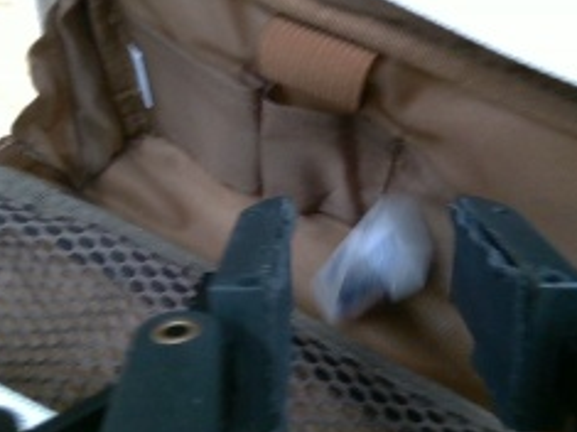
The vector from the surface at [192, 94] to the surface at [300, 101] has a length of 0.039 m.
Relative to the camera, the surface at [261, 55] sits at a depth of 0.118 m.
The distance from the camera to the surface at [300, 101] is 0.129 m.
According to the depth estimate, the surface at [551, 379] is 0.070 m from the camera.
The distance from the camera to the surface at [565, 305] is 0.066 m.
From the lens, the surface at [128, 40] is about 0.155 m away.
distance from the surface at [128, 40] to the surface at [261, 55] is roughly 0.056 m
